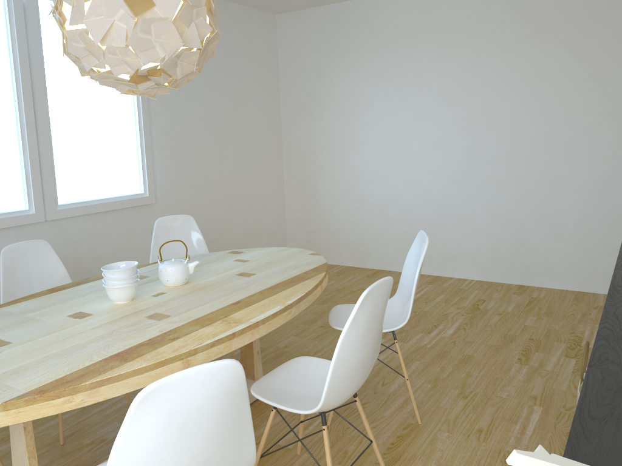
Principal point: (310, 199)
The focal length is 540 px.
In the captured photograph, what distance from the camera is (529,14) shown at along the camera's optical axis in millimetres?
4465

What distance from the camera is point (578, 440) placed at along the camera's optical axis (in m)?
0.78

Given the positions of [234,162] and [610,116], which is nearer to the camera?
[610,116]

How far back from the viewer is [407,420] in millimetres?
2618

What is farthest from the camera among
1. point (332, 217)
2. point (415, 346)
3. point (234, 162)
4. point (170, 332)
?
point (332, 217)

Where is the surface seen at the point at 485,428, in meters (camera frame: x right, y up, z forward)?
(0.82, -1.08, 2.53)

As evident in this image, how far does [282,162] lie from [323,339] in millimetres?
2687

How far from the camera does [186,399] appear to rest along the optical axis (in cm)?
119

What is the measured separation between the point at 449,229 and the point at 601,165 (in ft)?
4.56

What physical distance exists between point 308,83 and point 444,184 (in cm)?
180

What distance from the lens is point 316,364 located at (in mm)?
2207

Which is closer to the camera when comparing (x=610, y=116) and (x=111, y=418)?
(x=111, y=418)

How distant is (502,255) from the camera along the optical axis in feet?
15.8

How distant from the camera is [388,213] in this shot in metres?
5.38

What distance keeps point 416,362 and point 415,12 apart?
3233 millimetres

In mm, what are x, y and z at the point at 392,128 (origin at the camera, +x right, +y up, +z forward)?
(797, 685, 5244)

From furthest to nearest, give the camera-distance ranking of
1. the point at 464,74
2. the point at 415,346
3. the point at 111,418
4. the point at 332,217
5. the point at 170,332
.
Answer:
1. the point at 332,217
2. the point at 464,74
3. the point at 415,346
4. the point at 111,418
5. the point at 170,332

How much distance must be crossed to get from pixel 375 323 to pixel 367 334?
5 cm

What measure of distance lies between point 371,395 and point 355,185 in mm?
2912

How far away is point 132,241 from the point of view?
14.0ft

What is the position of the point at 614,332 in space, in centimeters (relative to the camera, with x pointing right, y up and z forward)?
(66, -29, 117)

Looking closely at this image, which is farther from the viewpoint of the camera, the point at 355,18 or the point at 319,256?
the point at 355,18

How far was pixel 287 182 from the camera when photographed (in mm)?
5991
